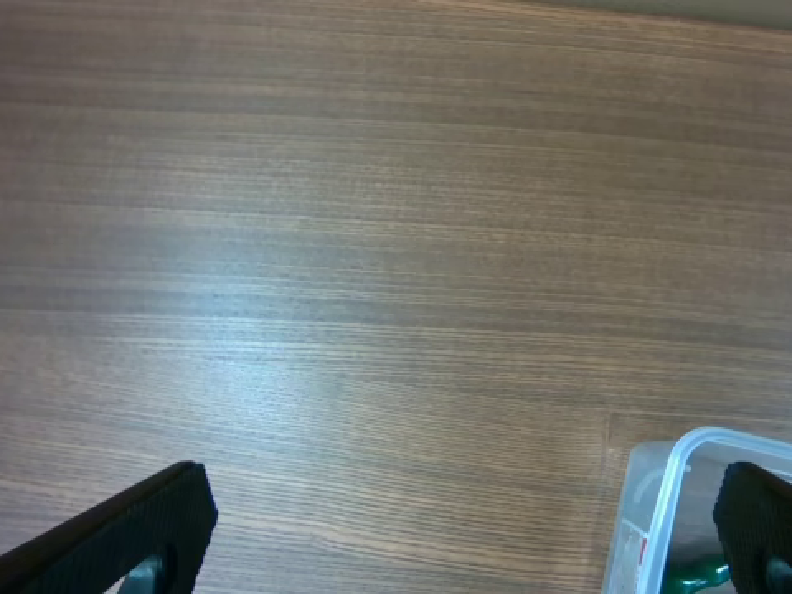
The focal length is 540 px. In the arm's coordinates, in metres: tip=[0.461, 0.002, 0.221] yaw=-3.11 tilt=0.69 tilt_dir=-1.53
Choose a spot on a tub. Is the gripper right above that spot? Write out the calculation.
Tub: at (665, 494)
Going straight down, the gripper lands at: (472, 444)
Error right in the picture ≈ 0.082 m
Error up in the picture ≈ -0.017 m
Picture right, in the arm's axes = (cos(yaw), sin(yaw)) = (cos(-3.11), sin(-3.11)) = (-1.000, -0.032)
Picture up, in the arm's axes = (-sin(yaw), cos(yaw)) = (0.032, -1.000)
Move = error right × picture right + error up × picture up = 0.082 × (-1.000, -0.032) + (-0.017) × (0.032, -1.000) = (-0.083, 0.014) m
Target = tip + move = (0.461, 0.002) + (-0.083, 0.014) = (0.378, 0.016) m
Distance to move = √((-0.083)² + 0.014²) = 0.084 m
Lined up (within 0.02 m)? 0.084 ≥ 0.02, so no
